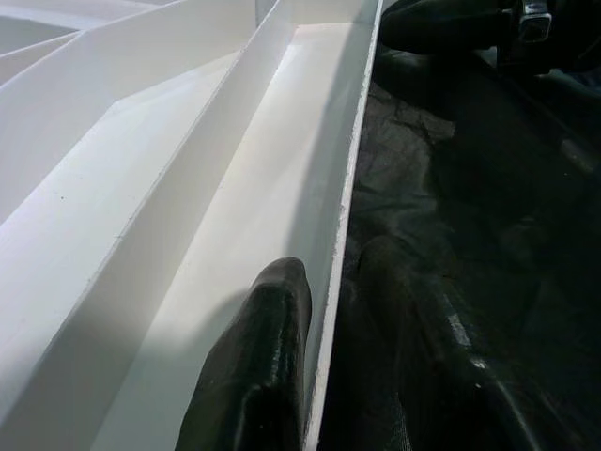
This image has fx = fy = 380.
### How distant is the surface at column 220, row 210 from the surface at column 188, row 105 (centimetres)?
roughly 8.2 cm

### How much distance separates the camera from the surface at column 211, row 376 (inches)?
roughly 2.4 in

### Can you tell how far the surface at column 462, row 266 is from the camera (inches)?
roughly 5.5 in

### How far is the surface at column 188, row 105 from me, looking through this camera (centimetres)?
roughly 20.1 cm

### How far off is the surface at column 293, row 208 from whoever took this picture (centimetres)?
roughly 14.8 cm

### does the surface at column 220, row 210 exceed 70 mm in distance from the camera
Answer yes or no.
yes

